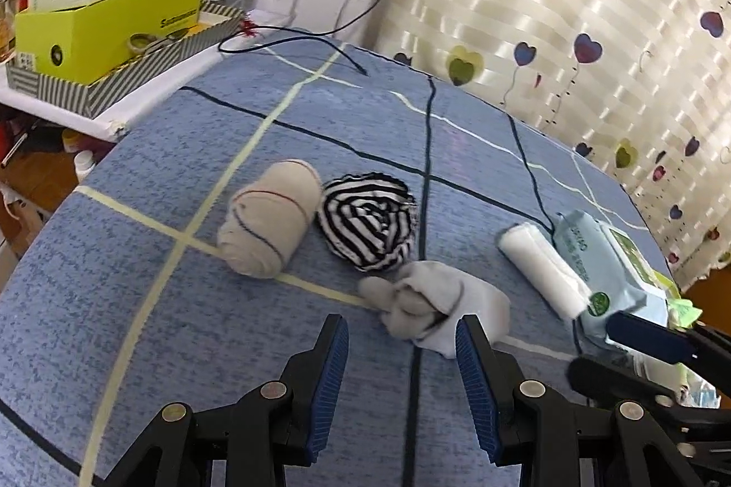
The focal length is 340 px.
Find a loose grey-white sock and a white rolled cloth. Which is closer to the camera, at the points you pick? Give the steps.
Loose grey-white sock: at (437, 304), depth ≈ 18.6 cm
White rolled cloth: at (546, 271), depth ≈ 29.0 cm
Compare the depths: 18.6 < 29.0
Closer to the camera: loose grey-white sock
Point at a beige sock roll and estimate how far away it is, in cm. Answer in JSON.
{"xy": [271, 218], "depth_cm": 18.1}
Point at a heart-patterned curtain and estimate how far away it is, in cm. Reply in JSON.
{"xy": [651, 32], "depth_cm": 44.6}
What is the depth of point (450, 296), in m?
0.188
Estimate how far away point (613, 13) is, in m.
0.467
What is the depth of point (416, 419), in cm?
17.7
